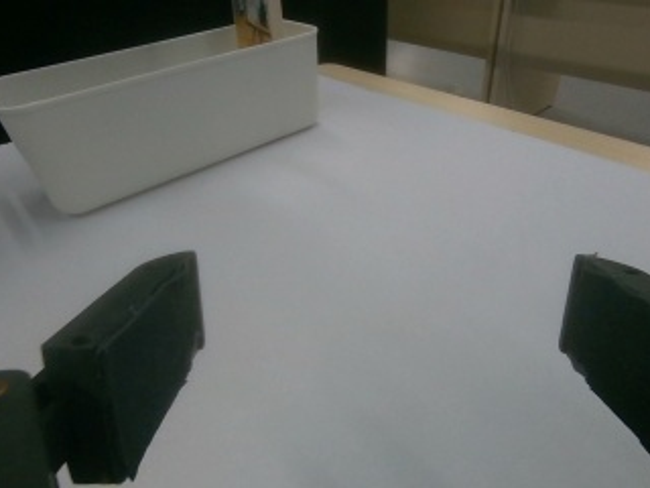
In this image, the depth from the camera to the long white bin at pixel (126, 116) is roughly 34 cm.
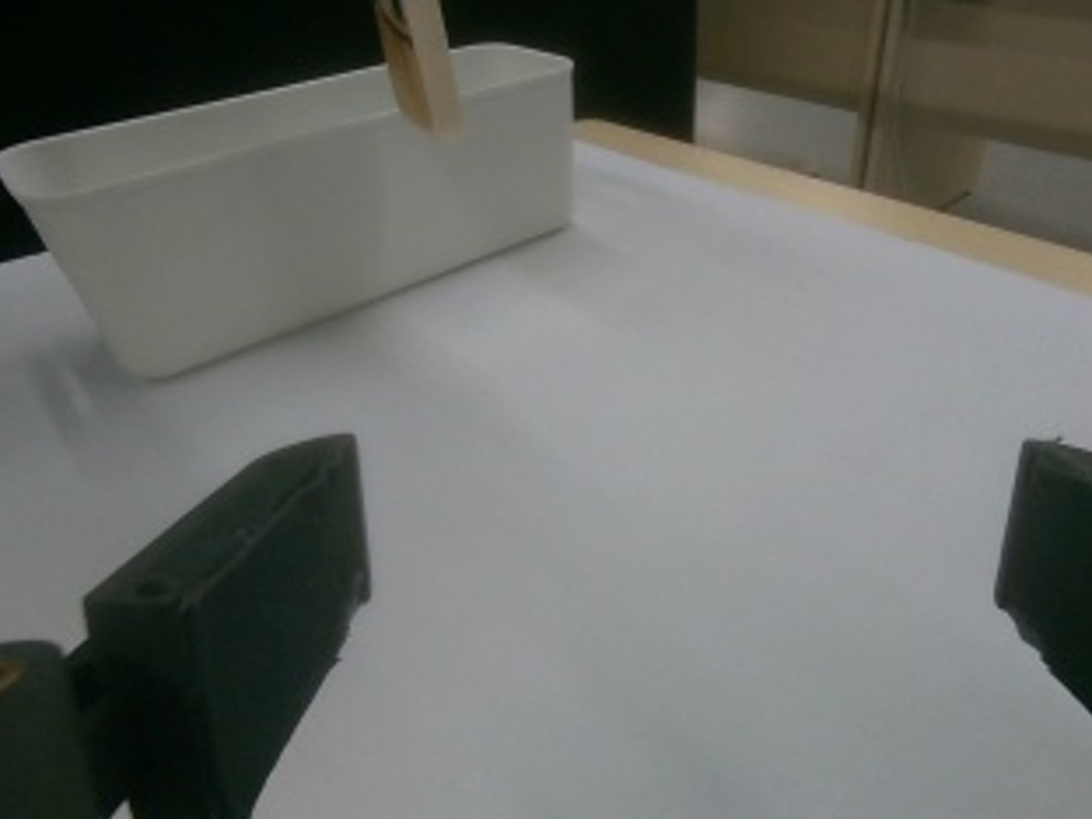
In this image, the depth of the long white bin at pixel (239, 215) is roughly 34 cm.
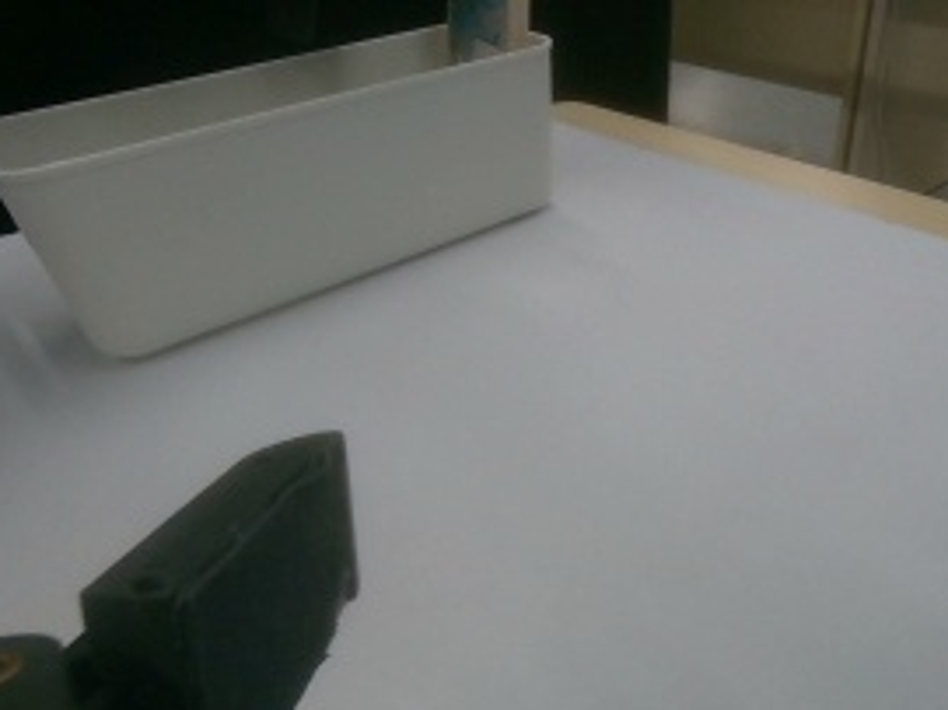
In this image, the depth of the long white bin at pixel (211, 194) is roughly 34 cm.
